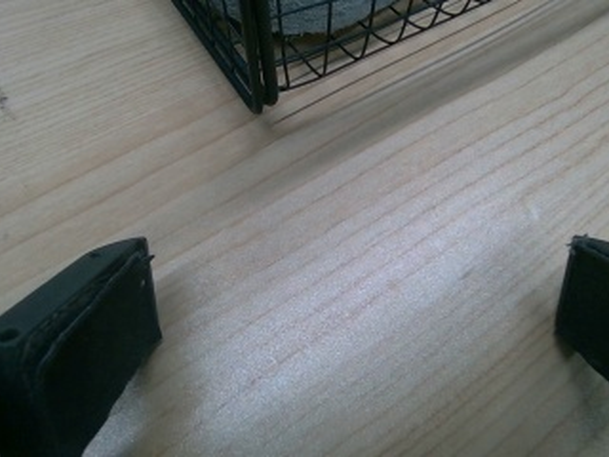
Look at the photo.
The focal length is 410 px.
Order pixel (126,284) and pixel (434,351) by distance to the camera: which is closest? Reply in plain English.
Pixel (126,284), it seems.

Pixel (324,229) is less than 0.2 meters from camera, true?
Yes

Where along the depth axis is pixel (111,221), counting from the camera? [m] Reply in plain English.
0.115 meters.

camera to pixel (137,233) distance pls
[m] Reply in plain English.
Estimated at 0.113 meters.

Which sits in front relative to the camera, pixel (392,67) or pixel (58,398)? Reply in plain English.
Closer: pixel (58,398)

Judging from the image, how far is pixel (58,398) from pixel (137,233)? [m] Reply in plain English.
Roughly 0.061 meters.

